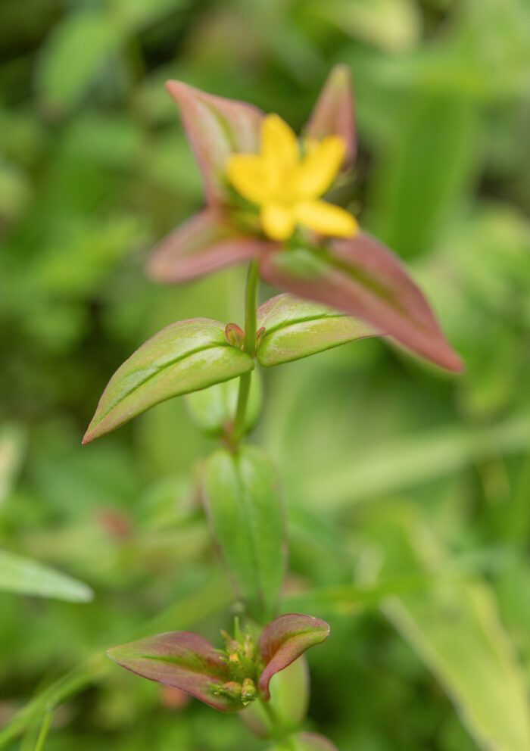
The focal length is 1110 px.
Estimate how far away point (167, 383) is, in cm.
17.6
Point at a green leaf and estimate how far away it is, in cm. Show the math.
Location: (247, 525)
Endpoints: (234, 453), (267, 620)
Size in pixels = √((267 − 234)² + (620 − 453)²) = 170 px
Real size ≈ 3.1 cm
Depth = focal length × real size / size in pixels = 1110 × 3.1 / 170 = 20.2 cm
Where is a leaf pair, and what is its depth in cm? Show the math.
Location: (216, 356)
Endpoints: (101, 399), (355, 319)
Size in pixels = √((355 − 101)² + (399 − 319)²) = 266 px
Real size ≈ 4.4 cm
Depth = focal length × real size / size in pixels = 1110 × 4.4 / 266 = 18.4 cm
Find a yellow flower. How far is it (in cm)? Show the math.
Location: (291, 182)
Endpoints: (261, 152), (350, 235)
Size in pixels = √((350 − 261)² + (235 − 152)²) = 122 px
Real size ≈ 1.9 cm
Depth = focal length × real size / size in pixels = 1110 × 1.9 / 122 = 17.3 cm
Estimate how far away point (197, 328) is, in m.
0.188
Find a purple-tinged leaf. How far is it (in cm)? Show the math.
Location: (365, 291)
Endpoints: (265, 253), (462, 364)
Size in pixels = √((462 − 265)² + (364 − 253)²) = 226 px
Real size ≈ 3.5 cm
Depth = focal length × real size / size in pixels = 1110 × 3.5 / 226 = 17.2 cm
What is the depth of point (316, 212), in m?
0.169
